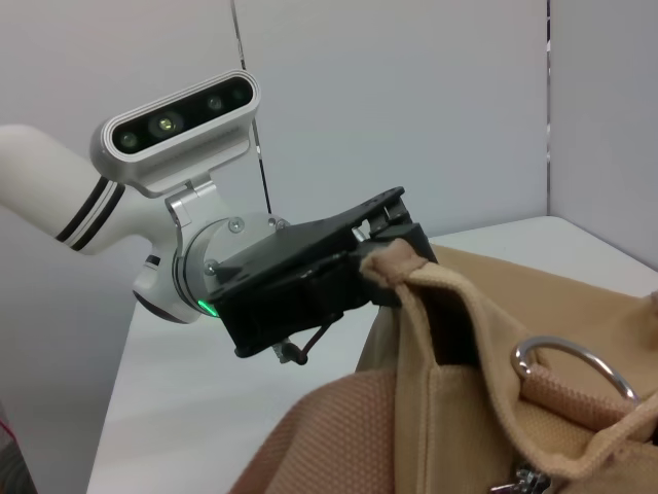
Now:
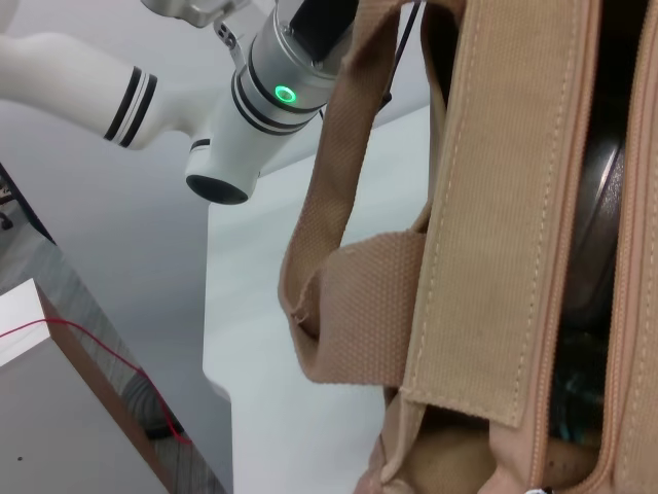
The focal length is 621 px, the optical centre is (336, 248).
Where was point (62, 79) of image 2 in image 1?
[27, 172]
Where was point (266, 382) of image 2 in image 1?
out of view
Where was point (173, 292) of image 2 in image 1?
[79, 377]
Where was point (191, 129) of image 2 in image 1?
[149, 245]
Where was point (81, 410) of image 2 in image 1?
out of view
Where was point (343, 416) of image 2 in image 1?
out of view
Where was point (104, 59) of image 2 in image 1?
[78, 162]
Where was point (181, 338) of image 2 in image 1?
[75, 427]
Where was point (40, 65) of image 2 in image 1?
[9, 153]
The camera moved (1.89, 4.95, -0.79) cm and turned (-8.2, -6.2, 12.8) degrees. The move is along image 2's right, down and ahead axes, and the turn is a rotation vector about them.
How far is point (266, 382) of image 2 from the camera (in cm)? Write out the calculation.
In image 1: out of view, so can't triangulate
Depth ≈ 46.8 cm
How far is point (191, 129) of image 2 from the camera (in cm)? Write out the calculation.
In image 1: (149, 245)
Lens distortion: small
Corrected for the turn = (149, 245) rotated by (8.2, 6.2, -12.8) degrees = (213, 191)
Disparity in y = 191 − 129 = 62 px
Pixels from centre = 191 − 248 = -57 px
Depth = (focal length × move down − pixels from centre × move ahead) ÷ disparity = (621 × 4.95 − (-57) × (-0.79)) ÷ 62 = (3073.95 − 45.03) ÷ 62 = 3028.92 ÷ 62 = 48.9 cm
